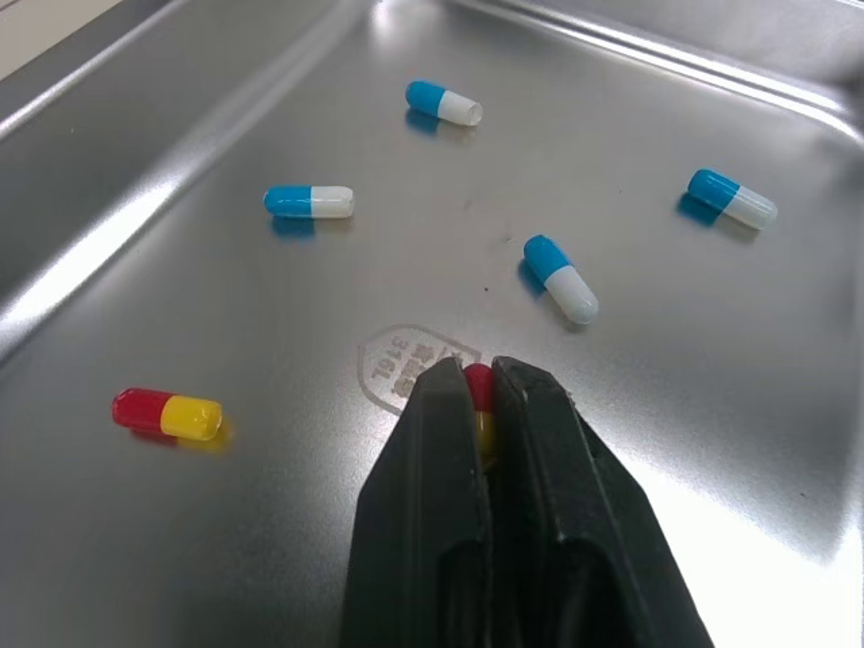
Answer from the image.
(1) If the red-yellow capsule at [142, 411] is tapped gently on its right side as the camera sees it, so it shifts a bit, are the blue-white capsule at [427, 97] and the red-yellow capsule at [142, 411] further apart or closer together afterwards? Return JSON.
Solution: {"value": "further apart"}
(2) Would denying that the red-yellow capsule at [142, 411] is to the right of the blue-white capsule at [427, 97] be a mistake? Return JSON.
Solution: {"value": "no"}
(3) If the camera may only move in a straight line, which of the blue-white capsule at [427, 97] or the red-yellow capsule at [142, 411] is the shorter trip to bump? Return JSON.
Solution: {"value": "the red-yellow capsule"}
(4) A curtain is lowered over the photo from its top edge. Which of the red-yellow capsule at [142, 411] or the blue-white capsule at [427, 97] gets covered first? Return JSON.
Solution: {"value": "the blue-white capsule"}
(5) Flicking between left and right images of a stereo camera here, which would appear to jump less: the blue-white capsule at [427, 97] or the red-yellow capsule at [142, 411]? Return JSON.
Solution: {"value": "the blue-white capsule"}
